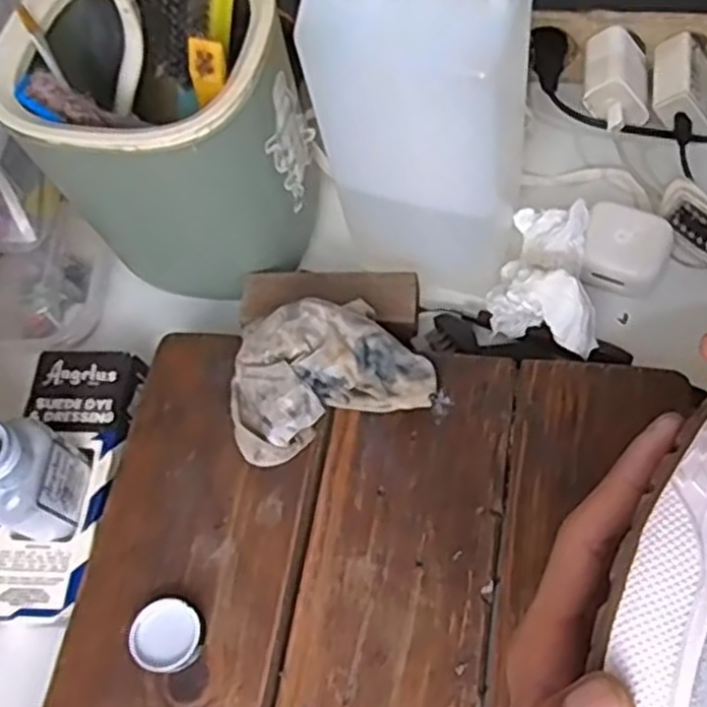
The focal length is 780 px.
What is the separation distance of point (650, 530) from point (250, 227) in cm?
28.2

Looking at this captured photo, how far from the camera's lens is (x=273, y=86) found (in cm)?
39.2

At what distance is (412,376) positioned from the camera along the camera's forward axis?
0.386 metres

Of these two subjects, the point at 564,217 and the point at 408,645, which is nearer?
the point at 408,645

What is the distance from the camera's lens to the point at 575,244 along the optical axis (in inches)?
16.87

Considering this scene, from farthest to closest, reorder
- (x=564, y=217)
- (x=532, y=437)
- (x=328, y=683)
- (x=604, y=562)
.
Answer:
(x=564, y=217) > (x=532, y=437) > (x=328, y=683) > (x=604, y=562)

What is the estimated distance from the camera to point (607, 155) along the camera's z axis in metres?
0.488

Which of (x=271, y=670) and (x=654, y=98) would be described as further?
(x=654, y=98)

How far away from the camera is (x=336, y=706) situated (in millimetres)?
336

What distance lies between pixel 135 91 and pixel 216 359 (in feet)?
0.447

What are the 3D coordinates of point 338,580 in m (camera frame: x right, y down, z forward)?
(-0.006, 0.106, 0.360)

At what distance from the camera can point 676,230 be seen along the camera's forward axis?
439mm

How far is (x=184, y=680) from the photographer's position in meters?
0.349

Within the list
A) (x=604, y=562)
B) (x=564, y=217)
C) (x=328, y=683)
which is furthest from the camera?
(x=564, y=217)

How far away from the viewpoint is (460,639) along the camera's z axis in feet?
1.109

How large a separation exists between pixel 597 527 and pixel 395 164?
20.8cm

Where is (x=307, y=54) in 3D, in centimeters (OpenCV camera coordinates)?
(-1.8, -12.5, 34.0)

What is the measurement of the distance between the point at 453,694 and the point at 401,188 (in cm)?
23.8

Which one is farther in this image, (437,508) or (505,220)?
(505,220)

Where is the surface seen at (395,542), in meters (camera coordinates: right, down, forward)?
(0.021, 0.090, 0.363)

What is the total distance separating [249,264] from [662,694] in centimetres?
32.2

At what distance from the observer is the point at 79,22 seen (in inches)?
16.46
